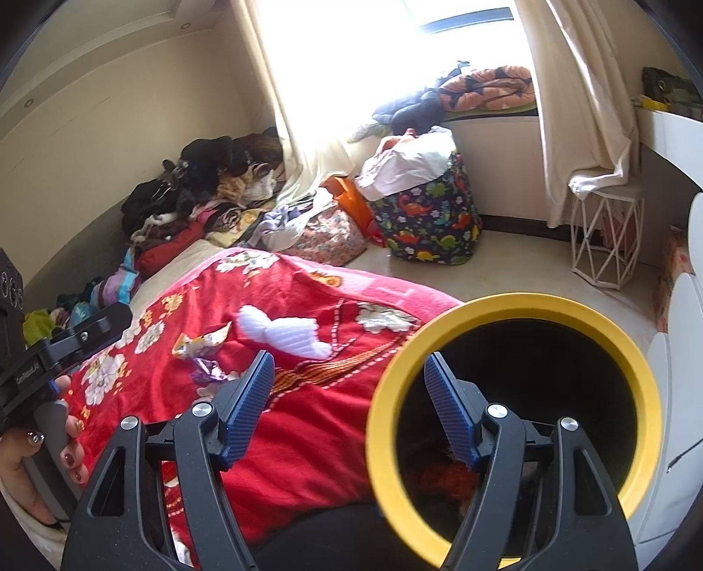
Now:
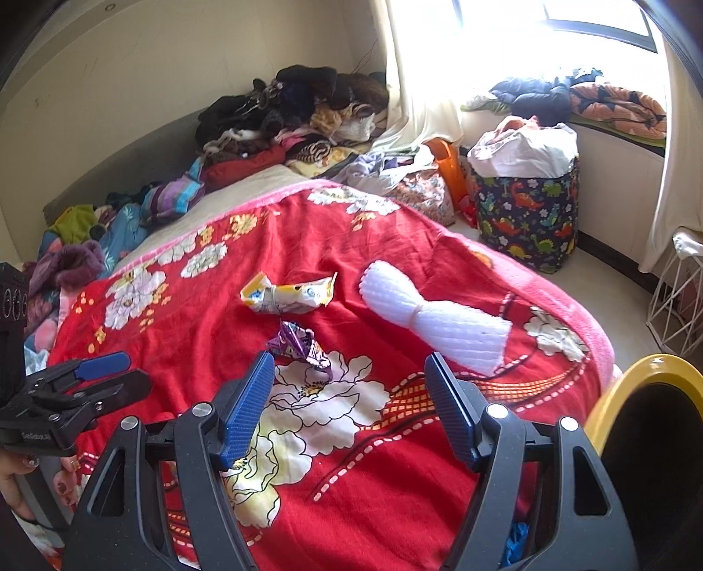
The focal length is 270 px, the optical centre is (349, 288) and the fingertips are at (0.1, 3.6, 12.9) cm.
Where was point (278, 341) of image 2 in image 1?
[197, 373]
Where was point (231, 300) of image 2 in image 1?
[169, 357]
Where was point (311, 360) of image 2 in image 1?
[216, 378]
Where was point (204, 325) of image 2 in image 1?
[154, 377]
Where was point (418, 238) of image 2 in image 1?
[285, 280]
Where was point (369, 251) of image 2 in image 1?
[252, 299]
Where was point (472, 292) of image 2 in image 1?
[317, 307]
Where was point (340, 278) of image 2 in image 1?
[233, 324]
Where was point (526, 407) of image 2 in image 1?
[353, 373]
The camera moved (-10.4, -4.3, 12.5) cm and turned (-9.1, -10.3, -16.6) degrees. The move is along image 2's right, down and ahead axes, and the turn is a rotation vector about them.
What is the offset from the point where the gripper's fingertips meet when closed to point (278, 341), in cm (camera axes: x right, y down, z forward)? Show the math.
Match in image 1: (197, 373)
Lens distortion: too large to triangulate
Depth by eye ≈ 25.0 cm
Right of the camera ≈ -6.9 cm
Down from the camera ≈ 5.1 cm
Offset = (right, down, depth) − fingertips = (-6.9, 5.1, 25.0) − (0.1, 3.6, 12.9) = (-7.0, 1.5, 12.1) cm
Between the fingers? no
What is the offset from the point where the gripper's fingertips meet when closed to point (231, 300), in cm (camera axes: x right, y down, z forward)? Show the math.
Match in image 1: (169, 357)
Lens distortion: too large to triangulate
Depth by eye ≈ 31.9 cm
Right of the camera ≈ -15.0 cm
Down from the camera ≈ 1.5 cm
Offset = (right, down, depth) − fingertips = (-15.0, 1.5, 31.9) − (0.1, 3.6, 12.9) = (-15.1, -2.1, 19.0) cm
Between the fingers? no
